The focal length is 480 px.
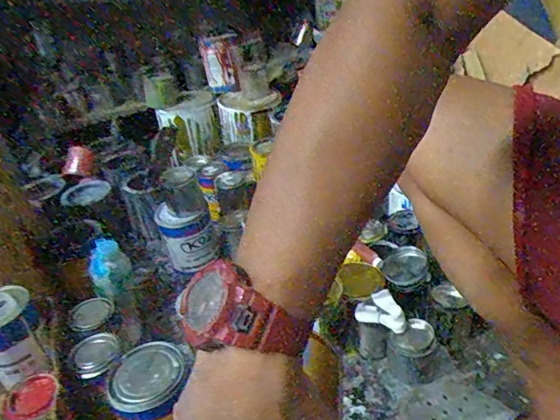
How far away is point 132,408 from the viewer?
22.86 inches

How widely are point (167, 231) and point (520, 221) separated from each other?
2.105 ft

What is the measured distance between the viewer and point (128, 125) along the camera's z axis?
1.20m

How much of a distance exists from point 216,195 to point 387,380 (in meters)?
0.51

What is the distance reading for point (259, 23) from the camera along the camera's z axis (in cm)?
139.2

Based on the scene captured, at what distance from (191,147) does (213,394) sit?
1057mm

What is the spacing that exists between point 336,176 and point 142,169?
935 millimetres

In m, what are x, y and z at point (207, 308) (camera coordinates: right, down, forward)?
(-0.042, 0.058, 0.282)

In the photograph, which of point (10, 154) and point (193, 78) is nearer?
point (10, 154)

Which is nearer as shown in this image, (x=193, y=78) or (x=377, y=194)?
(x=377, y=194)

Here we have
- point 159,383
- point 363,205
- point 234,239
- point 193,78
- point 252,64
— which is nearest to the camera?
point 363,205

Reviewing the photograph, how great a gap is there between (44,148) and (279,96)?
0.56 metres

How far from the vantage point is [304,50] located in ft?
4.58

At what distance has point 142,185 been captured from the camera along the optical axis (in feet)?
3.44

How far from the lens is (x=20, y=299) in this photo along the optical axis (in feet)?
2.18

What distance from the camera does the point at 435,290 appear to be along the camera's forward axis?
76.7 centimetres

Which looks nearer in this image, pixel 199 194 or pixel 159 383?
pixel 159 383

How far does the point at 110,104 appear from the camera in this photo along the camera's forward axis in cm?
112.2

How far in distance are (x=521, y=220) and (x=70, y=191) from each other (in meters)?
0.94

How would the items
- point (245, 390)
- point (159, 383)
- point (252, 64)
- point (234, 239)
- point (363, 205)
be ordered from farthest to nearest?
1. point (252, 64)
2. point (234, 239)
3. point (159, 383)
4. point (363, 205)
5. point (245, 390)

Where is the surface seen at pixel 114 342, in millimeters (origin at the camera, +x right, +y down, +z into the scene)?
(-233, 188, 687)

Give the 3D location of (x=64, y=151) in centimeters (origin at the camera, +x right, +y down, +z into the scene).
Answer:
(-49.1, -13.3, 111.5)

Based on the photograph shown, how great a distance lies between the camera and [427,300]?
0.76m
